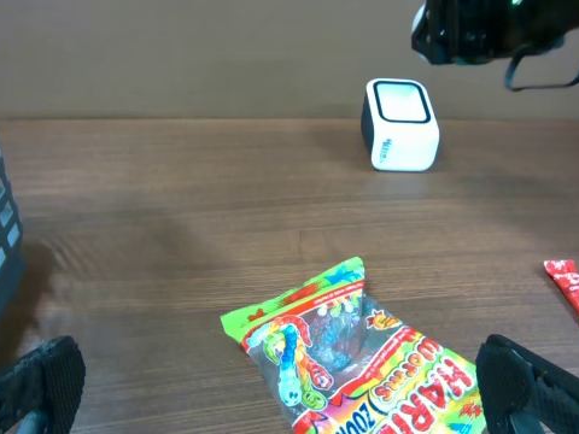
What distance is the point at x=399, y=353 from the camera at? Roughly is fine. 288 millimeters from the camera.
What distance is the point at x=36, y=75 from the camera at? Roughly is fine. 562 millimeters from the camera.
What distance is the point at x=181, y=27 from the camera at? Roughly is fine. 547 millimeters from the camera.
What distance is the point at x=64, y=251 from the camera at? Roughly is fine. 387 millimeters from the camera.
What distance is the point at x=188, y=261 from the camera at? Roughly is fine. 389 millimeters from the camera.
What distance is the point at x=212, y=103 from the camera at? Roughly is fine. 625 millimeters from the camera.
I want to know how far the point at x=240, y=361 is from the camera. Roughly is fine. Close to 309 millimeters.
